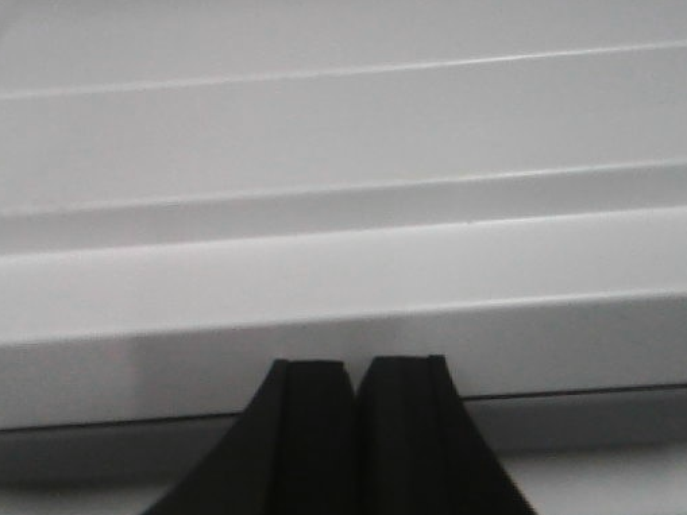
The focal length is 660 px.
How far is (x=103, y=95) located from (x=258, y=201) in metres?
0.09

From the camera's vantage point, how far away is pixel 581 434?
16.8cm

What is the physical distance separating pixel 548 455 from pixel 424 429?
107 mm

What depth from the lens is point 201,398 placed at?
16.0cm

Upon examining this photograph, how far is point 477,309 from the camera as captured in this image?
146 mm

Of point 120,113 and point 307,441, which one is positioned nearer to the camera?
point 307,441

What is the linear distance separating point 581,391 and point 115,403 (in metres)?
0.11

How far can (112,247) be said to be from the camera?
6.79 inches

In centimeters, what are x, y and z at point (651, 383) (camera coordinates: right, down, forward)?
(7.3, 3.0, 15.8)

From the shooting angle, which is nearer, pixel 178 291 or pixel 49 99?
pixel 178 291

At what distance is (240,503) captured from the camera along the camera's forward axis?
2.92 inches

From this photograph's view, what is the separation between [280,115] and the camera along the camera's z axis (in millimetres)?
201

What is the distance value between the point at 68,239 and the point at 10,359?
3.3 centimetres

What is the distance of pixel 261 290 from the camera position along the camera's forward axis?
0.16 metres

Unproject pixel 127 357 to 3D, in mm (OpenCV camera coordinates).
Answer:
(-49, 23, 154)

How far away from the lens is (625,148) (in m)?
0.17

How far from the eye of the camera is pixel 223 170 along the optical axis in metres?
0.18

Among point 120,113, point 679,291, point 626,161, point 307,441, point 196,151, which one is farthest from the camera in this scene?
point 120,113

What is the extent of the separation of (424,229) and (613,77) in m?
0.08

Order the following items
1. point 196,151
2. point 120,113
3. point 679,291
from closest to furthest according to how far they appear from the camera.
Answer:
1. point 679,291
2. point 196,151
3. point 120,113

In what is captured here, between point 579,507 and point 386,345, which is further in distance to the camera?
point 579,507

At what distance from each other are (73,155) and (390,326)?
0.345 ft

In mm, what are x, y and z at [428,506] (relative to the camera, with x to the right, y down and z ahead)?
(10, 28, 77)
